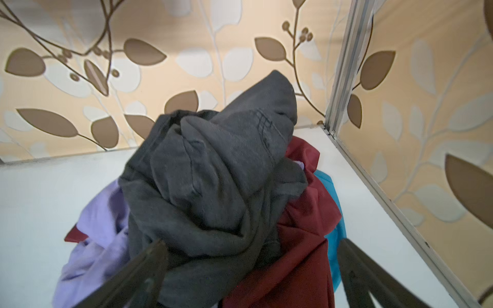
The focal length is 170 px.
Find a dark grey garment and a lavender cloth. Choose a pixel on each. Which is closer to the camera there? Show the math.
Dark grey garment: at (209, 180), depth ≈ 16.1 cm
Lavender cloth: at (101, 215), depth ≈ 21.9 cm
Depths: 16.1 < 21.9
Answer: dark grey garment
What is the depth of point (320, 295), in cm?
15.2
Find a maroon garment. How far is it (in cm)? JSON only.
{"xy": [293, 284], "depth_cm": 16.1}
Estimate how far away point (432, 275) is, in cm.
22.9
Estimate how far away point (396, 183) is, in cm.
35.6
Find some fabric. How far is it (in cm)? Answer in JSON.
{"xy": [339, 232], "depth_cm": 25.9}
